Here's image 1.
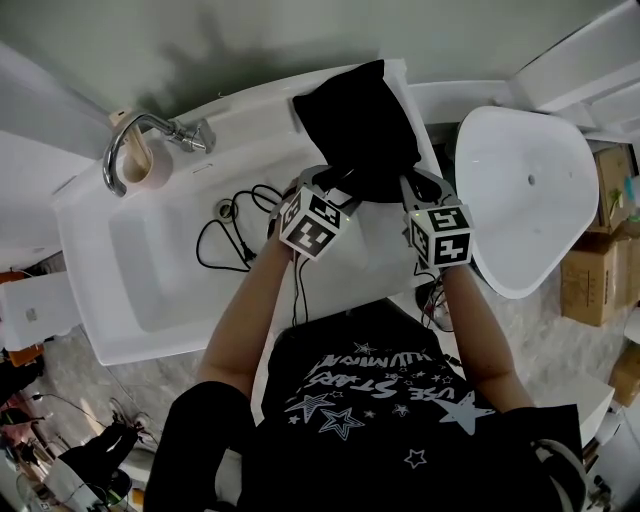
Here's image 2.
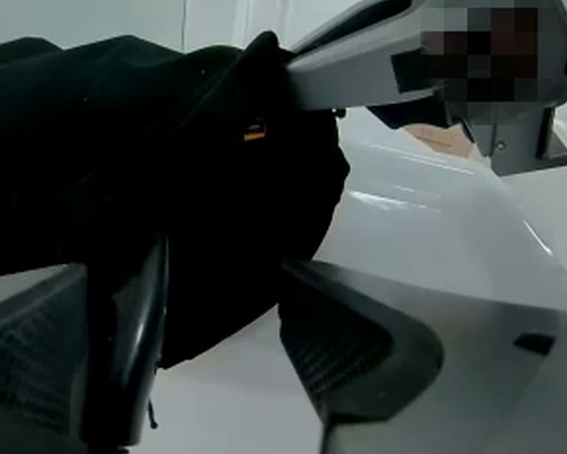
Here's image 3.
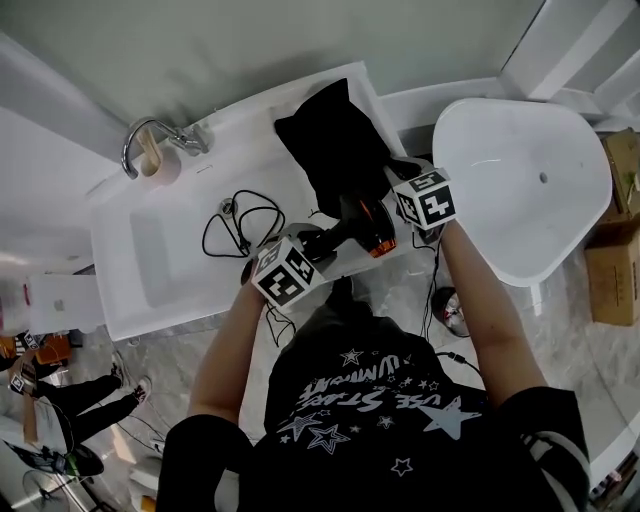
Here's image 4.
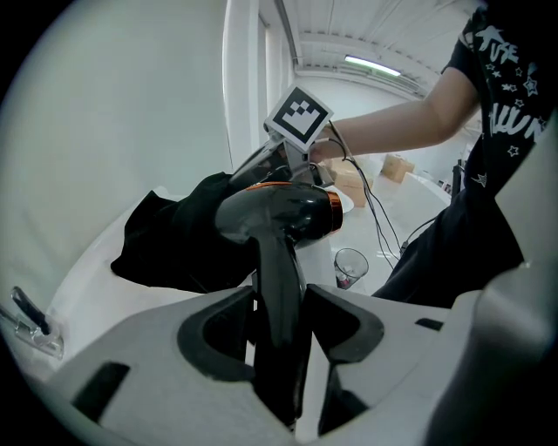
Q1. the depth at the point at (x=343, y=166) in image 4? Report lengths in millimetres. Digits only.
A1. 1791

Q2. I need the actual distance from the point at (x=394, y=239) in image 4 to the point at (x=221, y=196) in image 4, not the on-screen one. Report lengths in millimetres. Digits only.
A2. 2235

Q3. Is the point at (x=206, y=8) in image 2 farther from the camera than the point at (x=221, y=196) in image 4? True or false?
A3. True.

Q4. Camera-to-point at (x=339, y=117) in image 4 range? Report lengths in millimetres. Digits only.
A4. 2956

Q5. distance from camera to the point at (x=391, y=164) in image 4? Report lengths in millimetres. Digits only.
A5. 2774

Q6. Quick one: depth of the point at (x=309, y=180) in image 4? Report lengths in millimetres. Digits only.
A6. 220

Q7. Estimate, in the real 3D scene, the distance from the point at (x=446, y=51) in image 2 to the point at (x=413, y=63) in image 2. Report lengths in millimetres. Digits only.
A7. 16

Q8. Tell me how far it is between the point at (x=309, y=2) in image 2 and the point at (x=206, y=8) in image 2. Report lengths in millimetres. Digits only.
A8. 3249

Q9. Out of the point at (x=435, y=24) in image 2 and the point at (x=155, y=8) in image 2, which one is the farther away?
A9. point at (x=155, y=8) in image 2

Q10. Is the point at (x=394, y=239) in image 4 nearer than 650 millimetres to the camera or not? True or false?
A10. False.

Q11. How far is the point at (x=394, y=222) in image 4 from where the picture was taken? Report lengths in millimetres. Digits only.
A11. 1734

